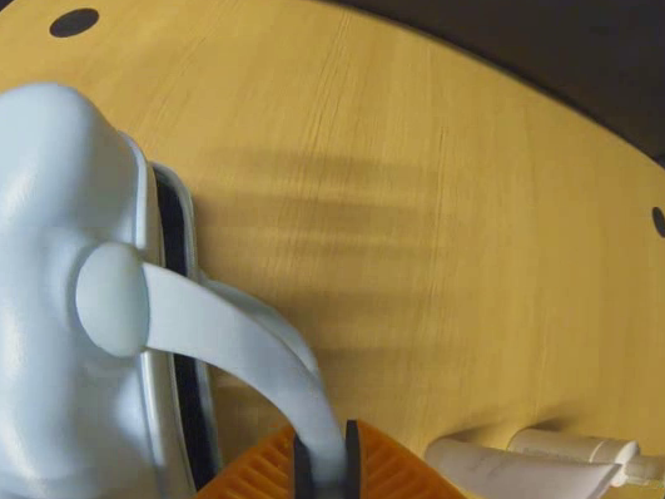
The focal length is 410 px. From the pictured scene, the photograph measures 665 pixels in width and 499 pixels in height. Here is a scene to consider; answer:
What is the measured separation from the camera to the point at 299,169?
10.08 inches

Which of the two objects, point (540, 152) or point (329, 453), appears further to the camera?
point (540, 152)

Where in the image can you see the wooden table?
(438,181)

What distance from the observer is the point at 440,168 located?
0.292 m

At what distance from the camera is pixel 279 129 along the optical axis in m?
0.259

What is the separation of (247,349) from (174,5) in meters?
0.327

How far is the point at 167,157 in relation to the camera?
0.758 feet

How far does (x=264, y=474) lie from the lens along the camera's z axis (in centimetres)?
10.3

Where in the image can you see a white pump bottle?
(603, 450)

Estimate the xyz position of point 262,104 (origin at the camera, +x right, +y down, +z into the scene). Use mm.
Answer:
(-49, -115, 261)

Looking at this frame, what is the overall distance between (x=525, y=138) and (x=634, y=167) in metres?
0.238

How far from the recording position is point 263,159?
0.250 meters

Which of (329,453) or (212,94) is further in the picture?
(212,94)

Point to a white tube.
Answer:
[527,477]

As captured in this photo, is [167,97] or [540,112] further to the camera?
[540,112]

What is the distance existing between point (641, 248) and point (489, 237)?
26.3 cm

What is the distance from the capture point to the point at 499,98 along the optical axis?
13.49 inches

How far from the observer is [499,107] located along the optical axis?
33.8 centimetres

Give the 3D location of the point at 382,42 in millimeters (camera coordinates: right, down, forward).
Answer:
(44, -212, 315)

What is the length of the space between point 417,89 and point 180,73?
0.623 feet
